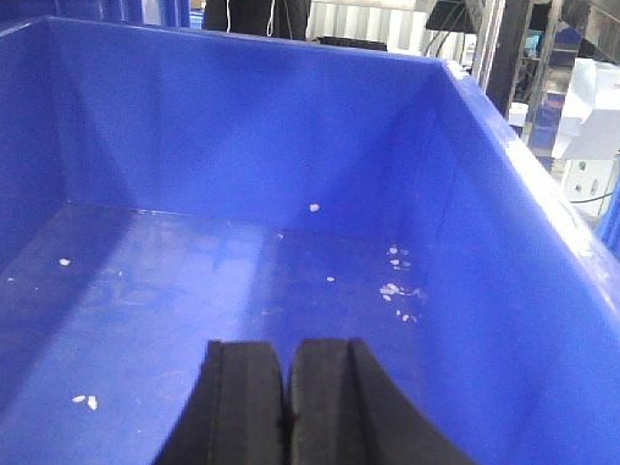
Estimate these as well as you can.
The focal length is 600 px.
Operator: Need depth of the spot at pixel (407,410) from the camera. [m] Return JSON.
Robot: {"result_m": 0.089}
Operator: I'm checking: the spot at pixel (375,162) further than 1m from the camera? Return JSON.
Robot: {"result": false}
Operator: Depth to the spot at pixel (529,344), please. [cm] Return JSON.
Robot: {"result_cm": 24.8}
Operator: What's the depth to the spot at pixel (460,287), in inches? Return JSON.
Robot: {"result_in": 14.0}
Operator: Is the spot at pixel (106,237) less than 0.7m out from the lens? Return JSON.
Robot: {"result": true}
